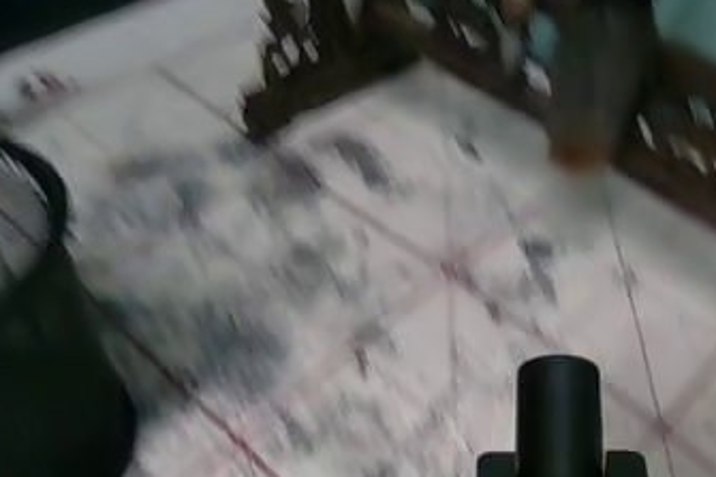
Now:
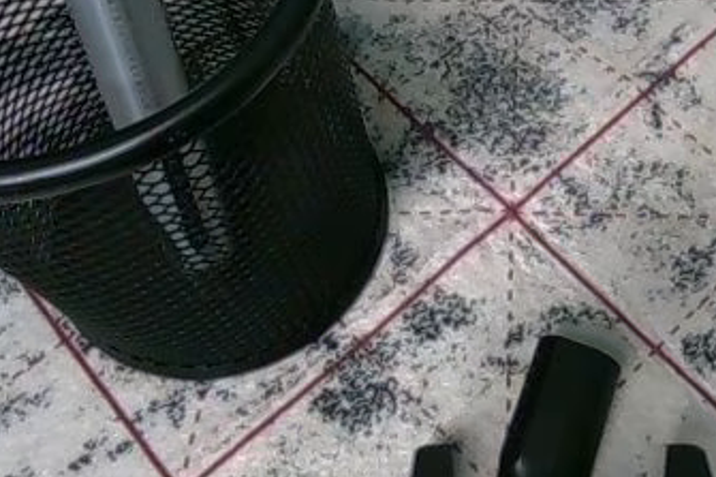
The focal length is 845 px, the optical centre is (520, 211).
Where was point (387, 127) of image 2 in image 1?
[145, 380]
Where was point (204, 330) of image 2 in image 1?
out of view
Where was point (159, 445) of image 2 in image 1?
out of view
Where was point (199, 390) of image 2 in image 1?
out of view
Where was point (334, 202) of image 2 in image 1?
[73, 429]
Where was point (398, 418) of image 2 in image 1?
out of view
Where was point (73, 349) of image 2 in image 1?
out of view
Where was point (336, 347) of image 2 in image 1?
out of view
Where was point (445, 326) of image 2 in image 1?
out of view
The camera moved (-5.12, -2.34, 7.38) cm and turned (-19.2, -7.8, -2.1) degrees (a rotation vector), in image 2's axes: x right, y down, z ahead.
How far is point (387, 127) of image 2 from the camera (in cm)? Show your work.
In image 1: (145, 380)
Lens distortion: small
Corrected for the turn = (145, 380) rotated by (19.2, 7.8, 2.1) degrees = (278, 81)
Shift in x = 278 - 387 = -109 px
Pixels from centre = 278 - 520 = -242 px
Depth = (focal length * move right - pixels from centre * move ahead) / shift = (845 * (-5.12) - (-242) * 7.38) / (-109) = (-4326.4 - (-1785.96)) / (-109) = -2540.44 / (-109) = 23.3 cm
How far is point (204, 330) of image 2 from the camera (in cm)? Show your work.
In image 1: out of view, so can't triangulate
Depth ≈ 17.2 cm
